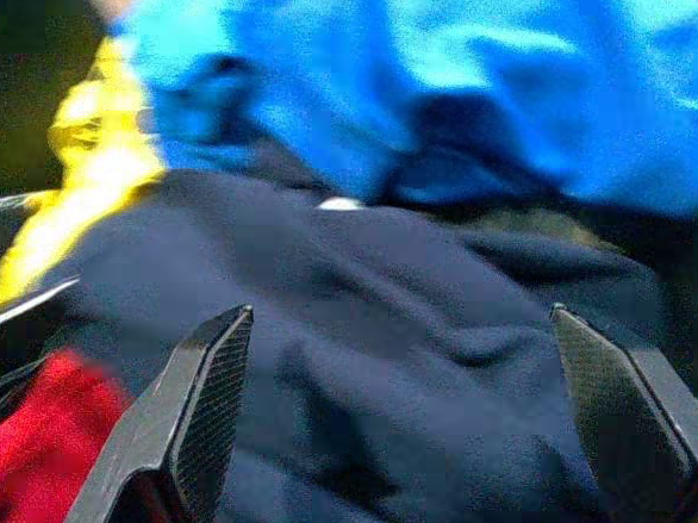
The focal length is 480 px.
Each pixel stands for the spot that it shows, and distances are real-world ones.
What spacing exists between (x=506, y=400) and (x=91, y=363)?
0.529ft

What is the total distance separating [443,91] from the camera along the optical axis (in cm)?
16.1

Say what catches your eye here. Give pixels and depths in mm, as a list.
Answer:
- blue garment (469, 74): 164 mm

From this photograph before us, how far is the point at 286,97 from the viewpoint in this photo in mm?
191

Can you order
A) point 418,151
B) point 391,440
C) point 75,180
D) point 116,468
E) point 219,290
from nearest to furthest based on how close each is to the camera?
point 116,468, point 391,440, point 219,290, point 418,151, point 75,180

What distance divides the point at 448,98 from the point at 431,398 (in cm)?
9.9

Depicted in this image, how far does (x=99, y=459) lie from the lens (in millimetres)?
66

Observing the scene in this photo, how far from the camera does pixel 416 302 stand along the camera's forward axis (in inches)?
5.44

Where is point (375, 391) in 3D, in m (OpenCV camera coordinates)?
(0.007, 0.034, 0.128)

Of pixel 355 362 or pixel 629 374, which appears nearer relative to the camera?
pixel 629 374

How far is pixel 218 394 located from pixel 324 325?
6.1 cm

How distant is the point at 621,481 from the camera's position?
0.081 meters

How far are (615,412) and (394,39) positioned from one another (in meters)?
0.143

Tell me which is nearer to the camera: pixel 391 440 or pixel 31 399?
pixel 391 440

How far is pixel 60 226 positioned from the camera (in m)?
0.299

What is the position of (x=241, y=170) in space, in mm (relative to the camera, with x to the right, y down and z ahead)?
(-48, -40, 214)

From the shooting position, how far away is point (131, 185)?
27.2 cm

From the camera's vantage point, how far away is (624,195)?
168 mm
